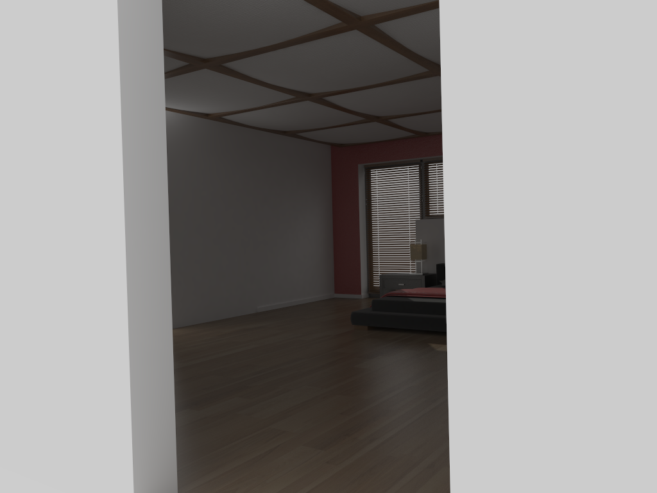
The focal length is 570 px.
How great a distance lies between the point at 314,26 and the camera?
3734 millimetres

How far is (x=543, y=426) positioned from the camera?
1.24 m

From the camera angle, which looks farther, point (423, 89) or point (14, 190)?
point (423, 89)

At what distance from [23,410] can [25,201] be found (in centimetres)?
89

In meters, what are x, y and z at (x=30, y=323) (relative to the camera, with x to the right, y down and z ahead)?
(-1.25, 0.32, 2.39)

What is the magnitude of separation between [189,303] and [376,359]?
2.87m

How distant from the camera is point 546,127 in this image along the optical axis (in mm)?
1223

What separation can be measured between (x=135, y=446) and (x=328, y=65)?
327 cm

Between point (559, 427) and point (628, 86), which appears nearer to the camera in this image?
point (628, 86)

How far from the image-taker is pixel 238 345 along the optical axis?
533 cm

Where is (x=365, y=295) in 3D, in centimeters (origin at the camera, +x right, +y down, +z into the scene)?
(58, 78, 899)

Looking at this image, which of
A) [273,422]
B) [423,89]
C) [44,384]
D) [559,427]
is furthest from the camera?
[423,89]

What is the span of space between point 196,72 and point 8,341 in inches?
114

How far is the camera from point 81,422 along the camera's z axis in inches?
86.8

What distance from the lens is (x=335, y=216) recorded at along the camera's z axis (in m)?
9.13

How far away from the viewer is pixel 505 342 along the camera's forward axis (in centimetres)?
129

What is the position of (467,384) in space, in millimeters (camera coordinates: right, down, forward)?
(327, 324, 1338)

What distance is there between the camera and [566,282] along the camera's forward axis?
3.97 ft

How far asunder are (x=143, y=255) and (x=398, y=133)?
6.07m

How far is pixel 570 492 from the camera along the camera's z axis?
1.22 metres

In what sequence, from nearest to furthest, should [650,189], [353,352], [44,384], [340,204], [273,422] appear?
[650,189] → [44,384] → [273,422] → [353,352] → [340,204]

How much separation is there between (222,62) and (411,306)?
9.79 feet

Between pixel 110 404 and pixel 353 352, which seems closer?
pixel 110 404
